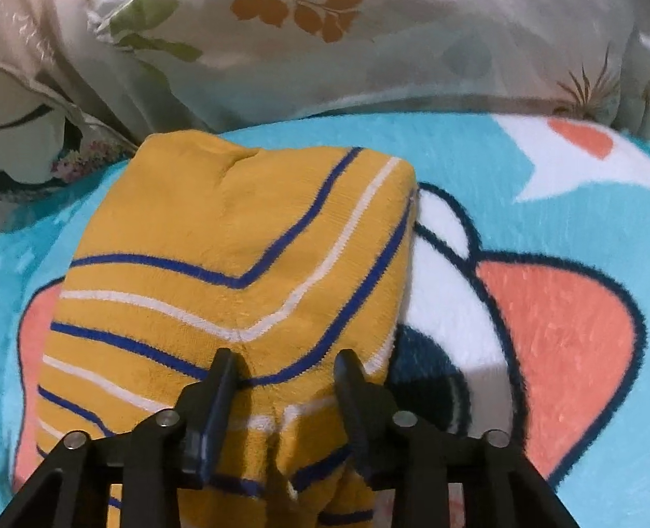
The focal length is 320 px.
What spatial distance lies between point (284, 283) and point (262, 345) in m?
0.027

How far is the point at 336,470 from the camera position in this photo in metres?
0.097

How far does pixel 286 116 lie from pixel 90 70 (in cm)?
24.5

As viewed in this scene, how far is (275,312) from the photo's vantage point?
0.121 metres

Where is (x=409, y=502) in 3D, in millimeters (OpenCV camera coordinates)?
(19, 47, 49)

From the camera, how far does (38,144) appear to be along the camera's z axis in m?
0.236

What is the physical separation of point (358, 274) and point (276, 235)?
4.0cm

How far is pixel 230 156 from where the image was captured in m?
0.183

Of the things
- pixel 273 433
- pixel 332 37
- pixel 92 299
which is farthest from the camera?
pixel 332 37

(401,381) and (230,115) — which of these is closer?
(401,381)

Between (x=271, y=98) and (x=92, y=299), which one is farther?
(x=271, y=98)

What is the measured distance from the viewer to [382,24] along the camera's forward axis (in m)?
0.156

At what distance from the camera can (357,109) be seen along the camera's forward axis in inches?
9.11

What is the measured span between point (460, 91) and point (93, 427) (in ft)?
1.002

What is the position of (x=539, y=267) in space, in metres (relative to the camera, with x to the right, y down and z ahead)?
(0.116, 0.001, 0.143)

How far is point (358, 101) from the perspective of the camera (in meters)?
0.223

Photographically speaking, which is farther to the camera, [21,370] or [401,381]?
[21,370]

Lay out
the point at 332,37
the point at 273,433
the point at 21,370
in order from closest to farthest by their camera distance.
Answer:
the point at 273,433, the point at 332,37, the point at 21,370

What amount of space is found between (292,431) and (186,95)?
0.289 metres

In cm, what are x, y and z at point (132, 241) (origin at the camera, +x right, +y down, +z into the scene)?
(-10.3, -1.3, 14.8)

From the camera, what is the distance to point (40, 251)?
0.287 m

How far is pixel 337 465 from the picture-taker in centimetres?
9.8
